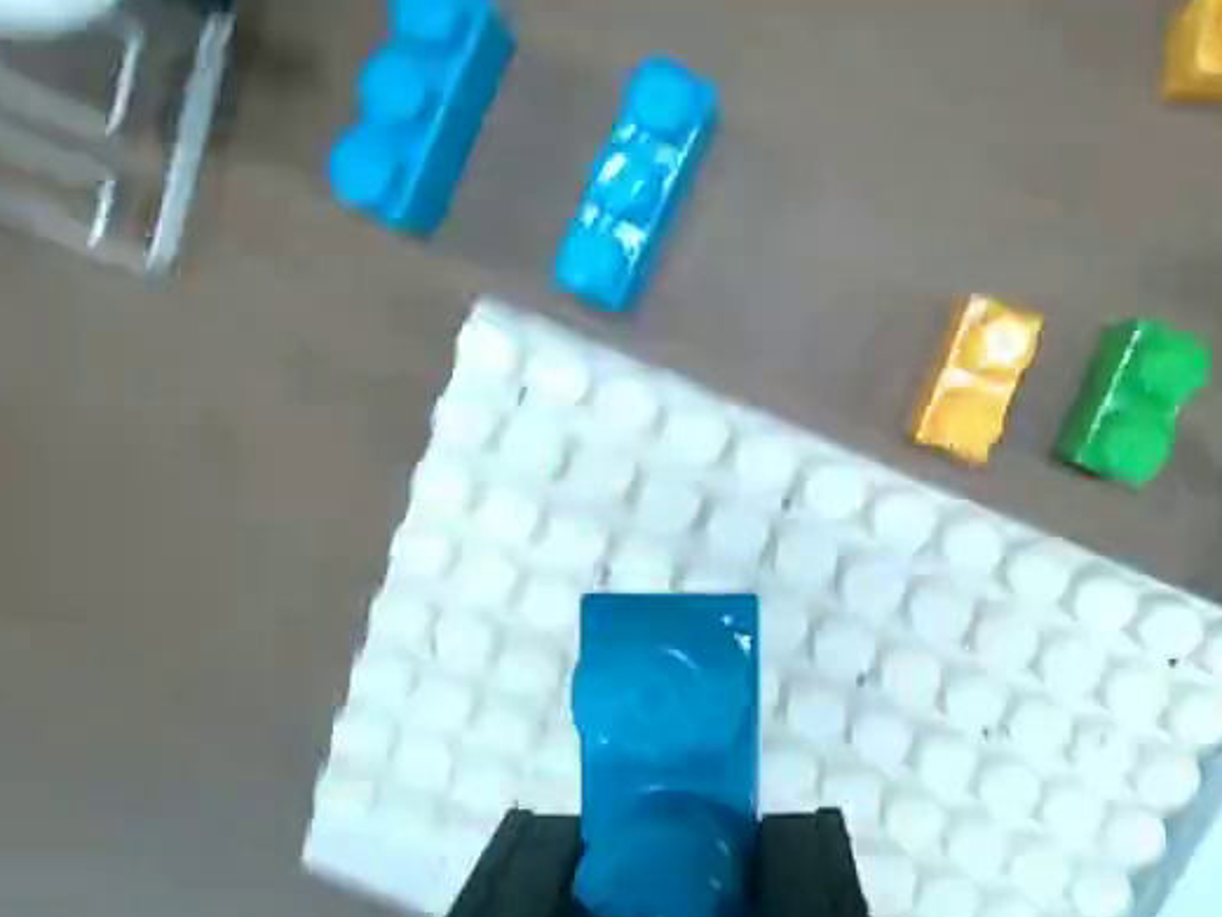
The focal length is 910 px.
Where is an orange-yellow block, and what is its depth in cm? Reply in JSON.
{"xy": [988, 355], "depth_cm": 36.1}
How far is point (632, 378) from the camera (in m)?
0.380
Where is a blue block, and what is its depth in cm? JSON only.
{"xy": [648, 158], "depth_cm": 35.0}
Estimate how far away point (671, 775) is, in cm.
12.8
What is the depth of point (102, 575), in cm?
44.5
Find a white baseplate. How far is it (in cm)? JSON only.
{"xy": [1009, 707], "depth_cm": 40.4}
